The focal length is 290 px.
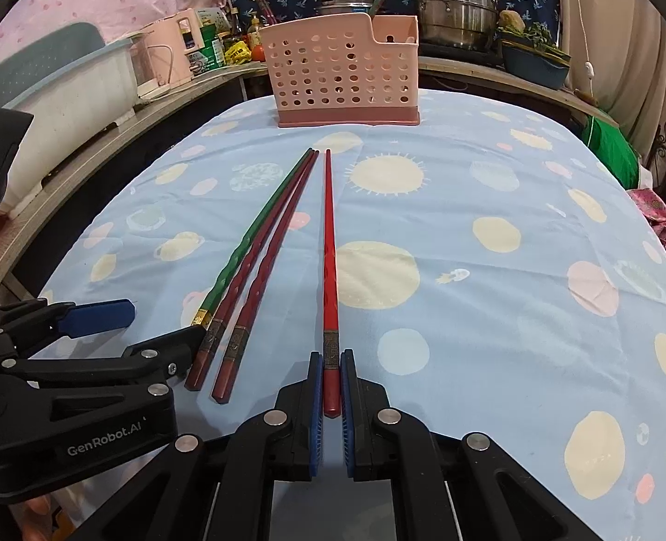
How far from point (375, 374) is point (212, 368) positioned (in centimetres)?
8.0

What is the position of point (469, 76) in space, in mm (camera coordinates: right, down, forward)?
(354, -518, 564)

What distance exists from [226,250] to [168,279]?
0.047 metres

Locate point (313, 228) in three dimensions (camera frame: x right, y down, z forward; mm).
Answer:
(-13, -28, 191)

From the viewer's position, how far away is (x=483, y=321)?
130 mm

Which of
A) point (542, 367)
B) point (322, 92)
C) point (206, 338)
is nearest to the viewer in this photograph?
point (542, 367)

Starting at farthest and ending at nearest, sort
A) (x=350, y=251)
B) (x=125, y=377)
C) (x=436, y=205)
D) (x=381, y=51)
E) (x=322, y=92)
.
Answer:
(x=322, y=92)
(x=381, y=51)
(x=436, y=205)
(x=350, y=251)
(x=125, y=377)

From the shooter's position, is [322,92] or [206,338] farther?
[322,92]

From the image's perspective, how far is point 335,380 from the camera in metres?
0.113

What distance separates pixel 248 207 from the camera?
0.720 feet

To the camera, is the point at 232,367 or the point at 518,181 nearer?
the point at 232,367

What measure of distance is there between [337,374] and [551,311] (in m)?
0.123

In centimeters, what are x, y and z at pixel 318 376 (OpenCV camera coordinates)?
(-0.5, 3.9, 10.1)

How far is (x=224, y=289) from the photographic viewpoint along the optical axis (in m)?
0.163

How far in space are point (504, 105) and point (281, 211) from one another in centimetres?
47.5

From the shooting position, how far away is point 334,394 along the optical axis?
0.358 ft

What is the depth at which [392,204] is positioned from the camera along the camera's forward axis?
20.0 centimetres

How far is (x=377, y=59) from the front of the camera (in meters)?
0.255

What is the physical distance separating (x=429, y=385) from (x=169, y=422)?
0.104 m

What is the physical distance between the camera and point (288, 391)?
3.56 inches

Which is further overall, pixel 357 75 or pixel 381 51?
pixel 357 75

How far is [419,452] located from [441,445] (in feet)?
0.040

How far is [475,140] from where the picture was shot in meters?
0.267
